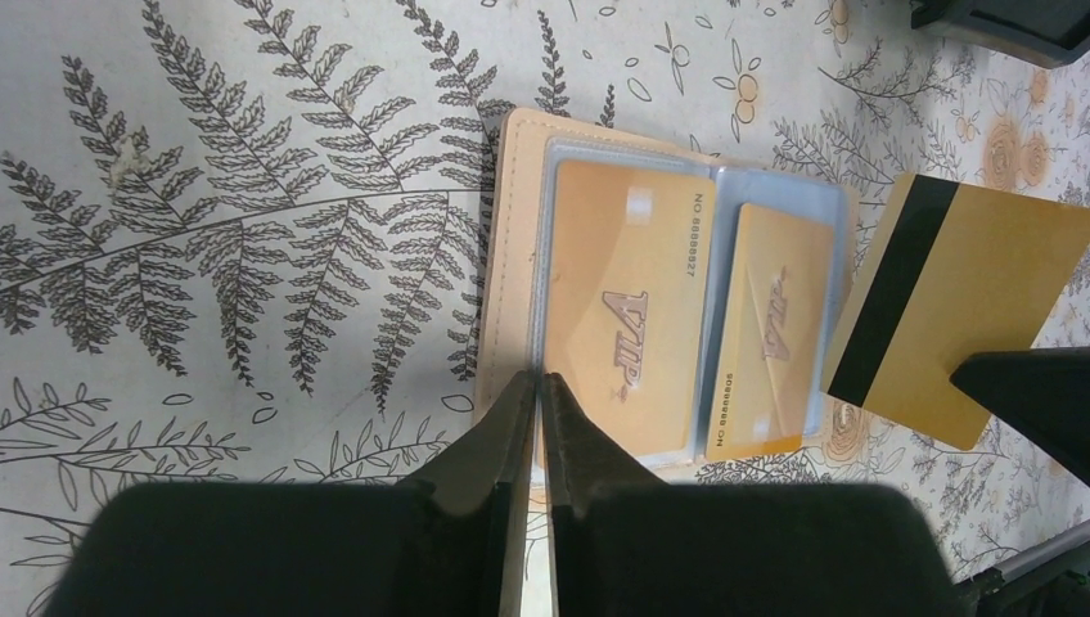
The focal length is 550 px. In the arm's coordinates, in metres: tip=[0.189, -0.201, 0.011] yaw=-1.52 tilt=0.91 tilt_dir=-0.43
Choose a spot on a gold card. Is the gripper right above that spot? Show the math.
Gold card: pixel (630, 212)
Spot straight below the gripper: (527, 378)
Error right in the picture ≈ 0.027 m
Error up in the picture ≈ 0.047 m
Picture right, in the arm's axes = (cos(yaw), sin(yaw)) = (cos(-1.52), sin(-1.52)) = (0.051, -0.999)
Picture up, in the arm's axes = (-sin(yaw), cos(yaw)) = (0.999, 0.051)
Move = error right × picture right + error up × picture up = 0.027 × (0.051, -0.999) + 0.047 × (0.999, 0.051) = (0.048, -0.025) m
Target = tip + move = (0.189, -0.201) + (0.048, -0.025) = (0.237, -0.226) m
Length of the move = √(0.048² + (-0.025)²) = 0.054 m
Lined up (within 0.02 m)? 0.054 ≥ 0.02, so no
